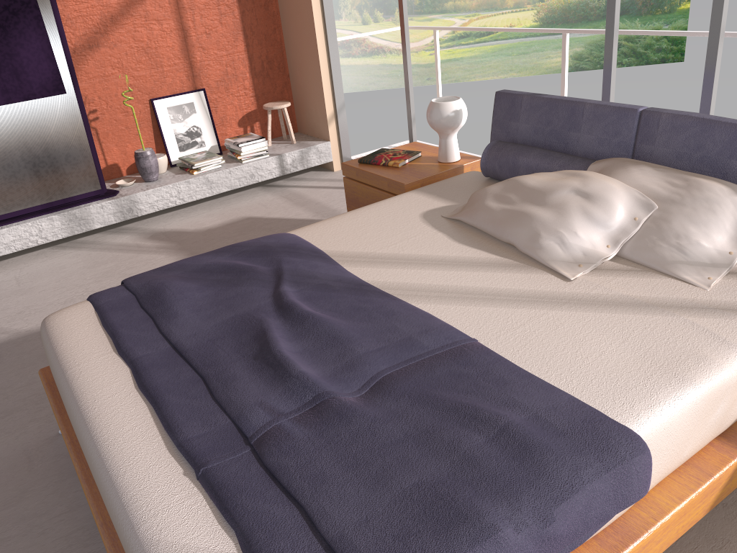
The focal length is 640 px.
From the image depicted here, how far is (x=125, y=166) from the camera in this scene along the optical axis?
517 centimetres

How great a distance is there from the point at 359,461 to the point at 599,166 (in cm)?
178

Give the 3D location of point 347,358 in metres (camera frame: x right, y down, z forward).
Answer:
(-0.06, 0.24, 1.84)

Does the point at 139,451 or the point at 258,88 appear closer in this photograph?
the point at 139,451

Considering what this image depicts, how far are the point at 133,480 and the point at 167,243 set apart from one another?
10.4ft

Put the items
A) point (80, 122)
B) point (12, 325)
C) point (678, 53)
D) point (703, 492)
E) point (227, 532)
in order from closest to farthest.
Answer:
point (227, 532)
point (703, 492)
point (12, 325)
point (80, 122)
point (678, 53)

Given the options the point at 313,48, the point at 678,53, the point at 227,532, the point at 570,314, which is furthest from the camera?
the point at 678,53

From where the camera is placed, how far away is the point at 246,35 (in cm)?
539

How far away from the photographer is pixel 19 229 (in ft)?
14.2

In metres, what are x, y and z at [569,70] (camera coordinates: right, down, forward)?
(6.62, -6.79, 21.01)

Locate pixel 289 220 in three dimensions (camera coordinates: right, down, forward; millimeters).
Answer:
(-572, -405, 4635)

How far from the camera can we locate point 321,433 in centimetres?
156

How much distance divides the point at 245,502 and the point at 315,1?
14.8 feet

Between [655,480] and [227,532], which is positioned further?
[655,480]

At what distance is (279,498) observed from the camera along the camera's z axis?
140cm

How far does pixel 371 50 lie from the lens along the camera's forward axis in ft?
69.8

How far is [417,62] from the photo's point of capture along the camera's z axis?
69.9 ft

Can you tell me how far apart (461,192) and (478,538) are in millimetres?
2085

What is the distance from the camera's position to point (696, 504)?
1.66m

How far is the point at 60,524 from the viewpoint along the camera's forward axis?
220cm

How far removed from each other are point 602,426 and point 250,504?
0.83 meters

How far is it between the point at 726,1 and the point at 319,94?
11.0ft

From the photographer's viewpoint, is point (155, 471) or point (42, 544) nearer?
point (155, 471)
